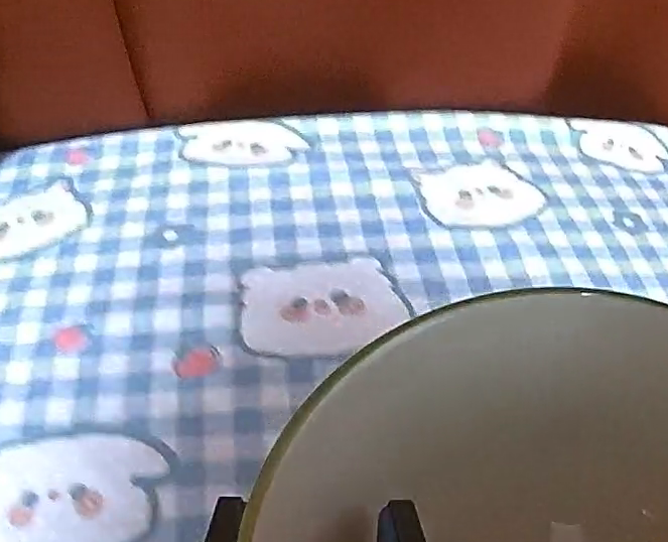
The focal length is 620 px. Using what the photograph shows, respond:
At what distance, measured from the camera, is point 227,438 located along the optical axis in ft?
0.98

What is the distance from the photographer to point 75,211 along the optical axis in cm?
42.4

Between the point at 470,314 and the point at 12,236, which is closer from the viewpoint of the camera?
the point at 470,314

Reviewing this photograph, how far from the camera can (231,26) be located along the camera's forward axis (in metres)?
0.45

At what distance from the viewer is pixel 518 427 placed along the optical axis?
12.6cm

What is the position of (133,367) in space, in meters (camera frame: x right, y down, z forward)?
(-0.111, 0.052, 0.327)

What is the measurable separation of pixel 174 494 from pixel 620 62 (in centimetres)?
51.6

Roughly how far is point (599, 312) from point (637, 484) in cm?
4.0

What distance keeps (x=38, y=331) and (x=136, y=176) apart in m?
0.16

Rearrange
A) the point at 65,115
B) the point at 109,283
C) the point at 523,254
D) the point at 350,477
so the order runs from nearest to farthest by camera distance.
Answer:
1. the point at 350,477
2. the point at 109,283
3. the point at 523,254
4. the point at 65,115

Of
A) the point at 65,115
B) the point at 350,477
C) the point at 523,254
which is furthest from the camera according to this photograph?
the point at 65,115

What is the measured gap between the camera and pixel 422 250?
1.332 feet

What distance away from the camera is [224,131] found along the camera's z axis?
1.636 feet

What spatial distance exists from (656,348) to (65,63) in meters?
0.45

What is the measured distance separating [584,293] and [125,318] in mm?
289

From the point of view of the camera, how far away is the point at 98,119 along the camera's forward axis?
0.48m

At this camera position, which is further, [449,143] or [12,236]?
[449,143]

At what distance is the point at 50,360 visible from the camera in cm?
32.7

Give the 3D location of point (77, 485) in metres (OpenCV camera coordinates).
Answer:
(-0.127, 0.103, 0.273)

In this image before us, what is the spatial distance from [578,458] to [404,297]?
0.816 feet

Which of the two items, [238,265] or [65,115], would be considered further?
[65,115]

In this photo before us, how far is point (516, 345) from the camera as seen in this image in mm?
125

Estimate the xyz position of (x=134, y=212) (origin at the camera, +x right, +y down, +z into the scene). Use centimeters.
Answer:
(-14.1, -4.4, 42.4)
